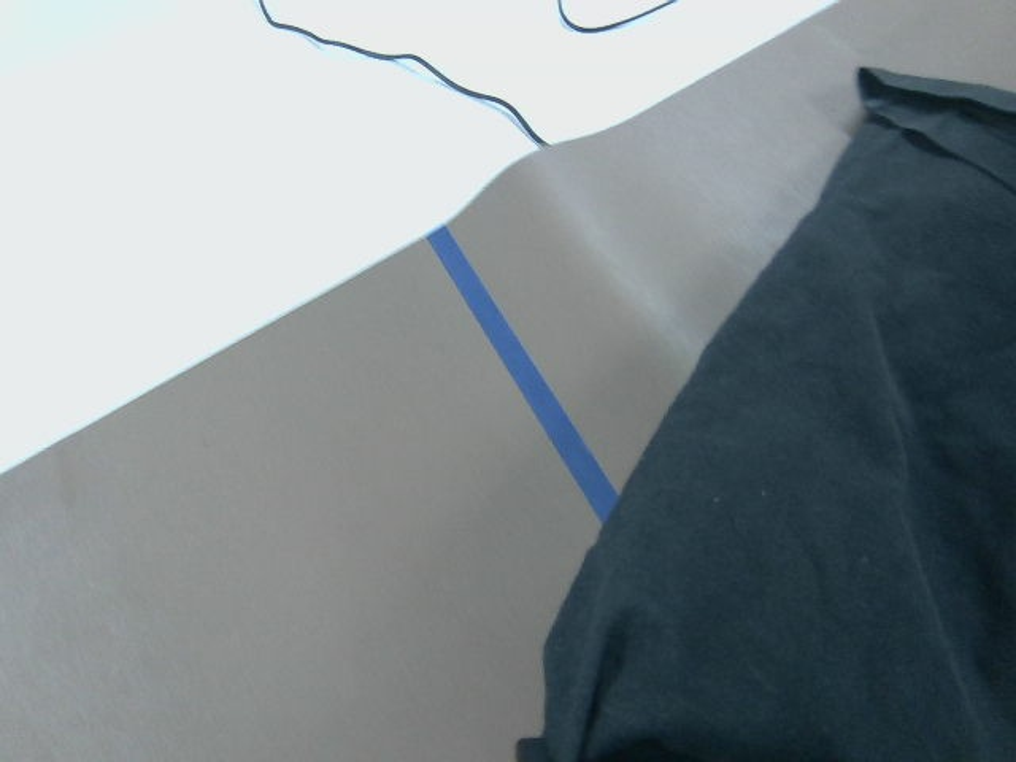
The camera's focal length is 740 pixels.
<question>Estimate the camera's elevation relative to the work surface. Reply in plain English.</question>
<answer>The camera is at 0.255 m.</answer>
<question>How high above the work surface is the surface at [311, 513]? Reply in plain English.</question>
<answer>Its height is 0.000 m.</answer>
